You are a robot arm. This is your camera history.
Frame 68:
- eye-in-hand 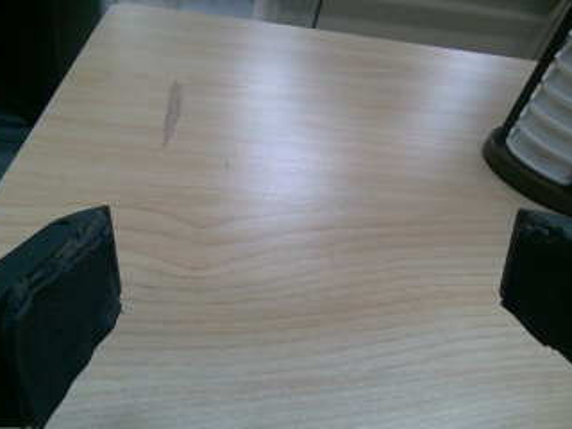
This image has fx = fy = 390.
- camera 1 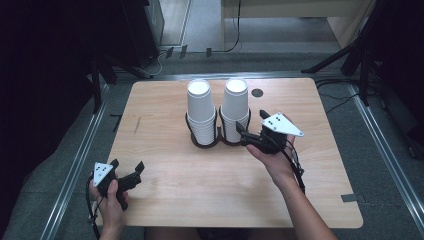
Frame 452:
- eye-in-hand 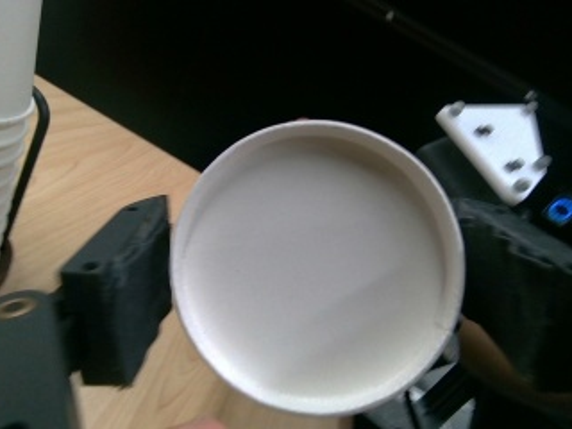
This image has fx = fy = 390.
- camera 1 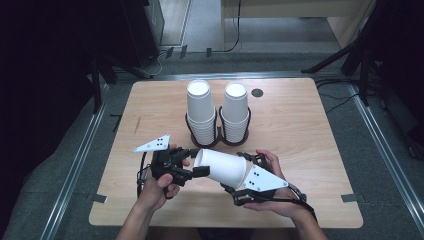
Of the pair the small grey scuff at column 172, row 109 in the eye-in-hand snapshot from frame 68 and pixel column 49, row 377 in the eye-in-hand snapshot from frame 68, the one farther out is the small grey scuff at column 172, row 109 in the eye-in-hand snapshot from frame 68.
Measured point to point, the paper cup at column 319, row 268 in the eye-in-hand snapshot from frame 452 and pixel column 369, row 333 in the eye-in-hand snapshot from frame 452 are two centimetres apart.
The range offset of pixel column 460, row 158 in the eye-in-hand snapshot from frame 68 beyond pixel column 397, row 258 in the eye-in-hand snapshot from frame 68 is nine centimetres.
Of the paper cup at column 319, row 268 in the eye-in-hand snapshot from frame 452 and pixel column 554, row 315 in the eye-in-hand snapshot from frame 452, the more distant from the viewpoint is the paper cup at column 319, row 268 in the eye-in-hand snapshot from frame 452.
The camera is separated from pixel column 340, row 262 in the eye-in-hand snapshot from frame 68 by eighteen centimetres.
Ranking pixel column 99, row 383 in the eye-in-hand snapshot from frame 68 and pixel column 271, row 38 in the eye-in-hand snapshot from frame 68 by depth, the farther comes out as pixel column 271, row 38 in the eye-in-hand snapshot from frame 68.
